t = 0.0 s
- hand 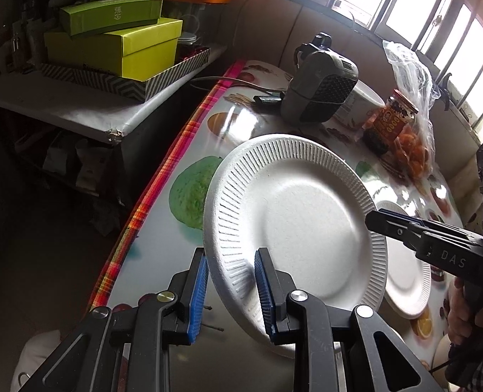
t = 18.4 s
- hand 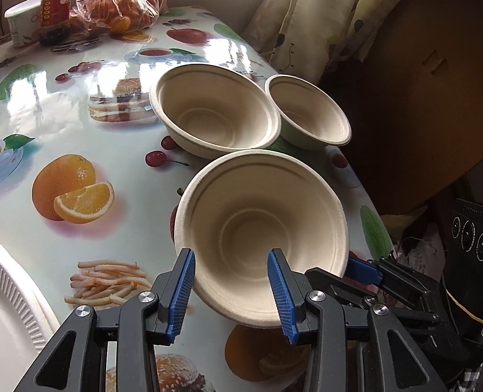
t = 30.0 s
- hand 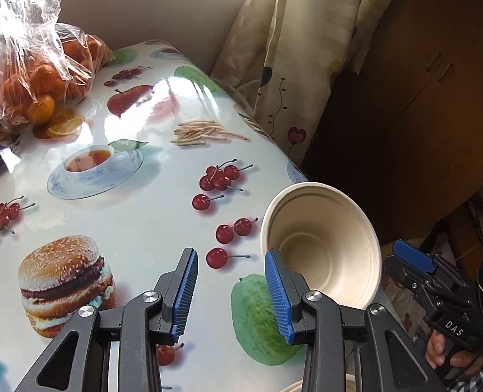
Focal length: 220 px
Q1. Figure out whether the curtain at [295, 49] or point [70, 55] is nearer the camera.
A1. point [70, 55]

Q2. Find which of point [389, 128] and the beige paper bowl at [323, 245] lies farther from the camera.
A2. point [389, 128]

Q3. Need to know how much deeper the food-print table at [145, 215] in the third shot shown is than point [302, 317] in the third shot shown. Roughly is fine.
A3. 11 cm

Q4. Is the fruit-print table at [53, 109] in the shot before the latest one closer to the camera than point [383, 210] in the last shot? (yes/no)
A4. yes

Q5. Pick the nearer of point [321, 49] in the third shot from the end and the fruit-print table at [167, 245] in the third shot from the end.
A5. the fruit-print table at [167, 245] in the third shot from the end

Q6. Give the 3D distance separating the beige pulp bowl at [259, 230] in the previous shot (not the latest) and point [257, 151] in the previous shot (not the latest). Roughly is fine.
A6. 7 cm

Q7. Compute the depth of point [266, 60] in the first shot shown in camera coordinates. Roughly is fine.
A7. 54 cm

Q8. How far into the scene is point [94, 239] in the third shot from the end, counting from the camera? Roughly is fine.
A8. 66 cm

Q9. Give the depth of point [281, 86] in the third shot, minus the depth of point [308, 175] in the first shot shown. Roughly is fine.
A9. 21 cm

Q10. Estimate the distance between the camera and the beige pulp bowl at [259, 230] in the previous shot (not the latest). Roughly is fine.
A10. 19 cm

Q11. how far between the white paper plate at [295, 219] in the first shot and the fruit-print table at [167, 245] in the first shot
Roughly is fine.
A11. 11 cm

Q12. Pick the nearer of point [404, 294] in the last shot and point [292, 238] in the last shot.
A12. point [292, 238] in the last shot

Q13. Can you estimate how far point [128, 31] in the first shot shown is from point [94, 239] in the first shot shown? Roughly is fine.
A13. 71 cm

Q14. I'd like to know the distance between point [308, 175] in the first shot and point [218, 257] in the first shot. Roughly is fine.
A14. 11 cm

